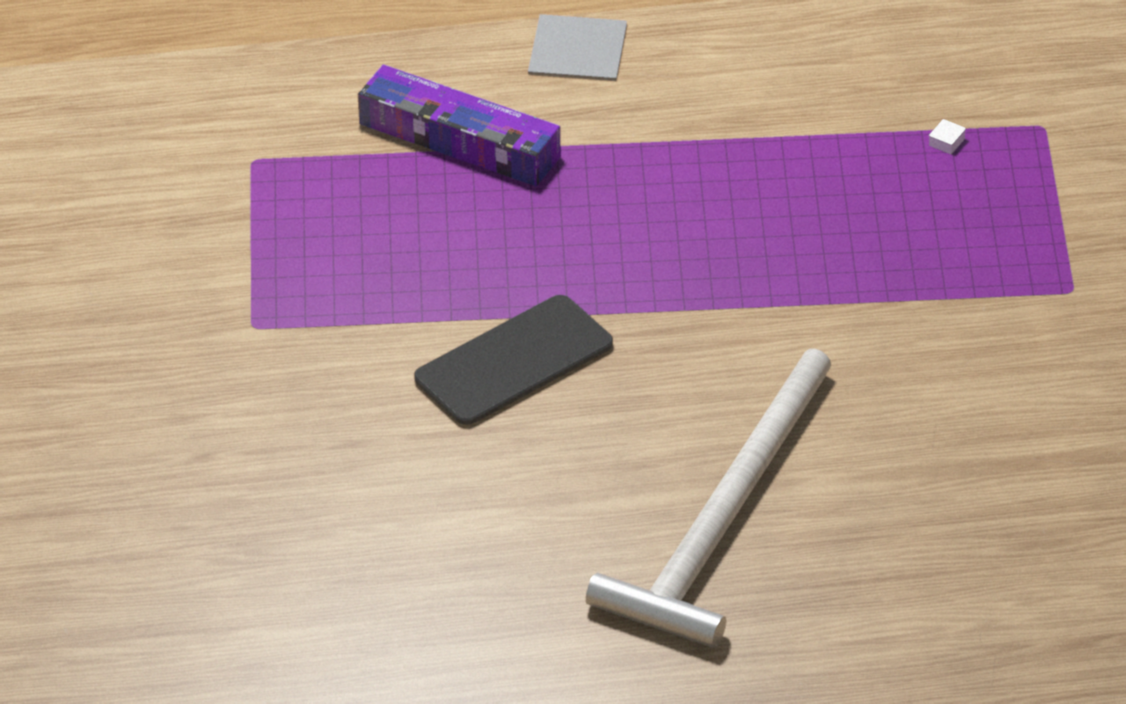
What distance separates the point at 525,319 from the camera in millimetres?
4187

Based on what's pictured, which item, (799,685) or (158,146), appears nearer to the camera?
(799,685)

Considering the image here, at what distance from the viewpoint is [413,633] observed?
12.935 ft

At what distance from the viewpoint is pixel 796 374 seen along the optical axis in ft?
13.487

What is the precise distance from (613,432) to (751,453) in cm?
12.5

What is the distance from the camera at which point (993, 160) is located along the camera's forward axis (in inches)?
170.58

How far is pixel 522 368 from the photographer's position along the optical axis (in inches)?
163.15

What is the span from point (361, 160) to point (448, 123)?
8.5 cm

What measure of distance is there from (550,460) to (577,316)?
16.3cm

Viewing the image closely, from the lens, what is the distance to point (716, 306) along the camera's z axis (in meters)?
4.206

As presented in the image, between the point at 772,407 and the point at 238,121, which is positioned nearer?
the point at 772,407

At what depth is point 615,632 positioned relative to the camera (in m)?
3.940

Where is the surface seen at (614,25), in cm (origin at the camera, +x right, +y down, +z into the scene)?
(4.6, -29.1, 446.6)

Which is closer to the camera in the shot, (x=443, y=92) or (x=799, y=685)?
(x=799, y=685)

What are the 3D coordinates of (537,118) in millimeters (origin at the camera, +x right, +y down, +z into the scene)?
(-22, -202, 4327)

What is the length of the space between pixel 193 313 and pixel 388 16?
5.068 feet

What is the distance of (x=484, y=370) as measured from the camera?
163.09 inches
